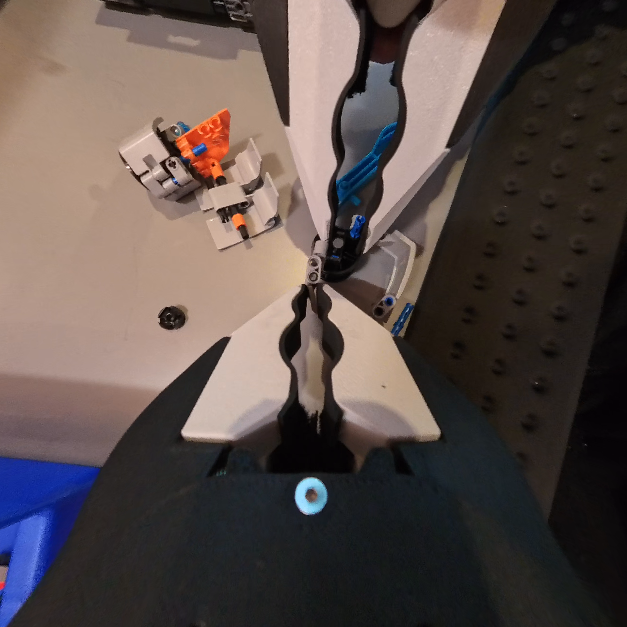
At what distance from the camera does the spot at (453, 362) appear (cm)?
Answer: That's 14.9 centimetres.
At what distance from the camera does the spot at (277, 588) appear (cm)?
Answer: That's 3.9 centimetres.
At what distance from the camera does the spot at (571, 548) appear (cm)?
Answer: That's 14.3 centimetres.
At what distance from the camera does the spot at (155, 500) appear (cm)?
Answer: That's 5.2 centimetres.
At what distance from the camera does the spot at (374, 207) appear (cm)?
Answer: That's 13.1 centimetres.
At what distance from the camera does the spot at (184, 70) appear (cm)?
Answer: That's 20.5 centimetres.
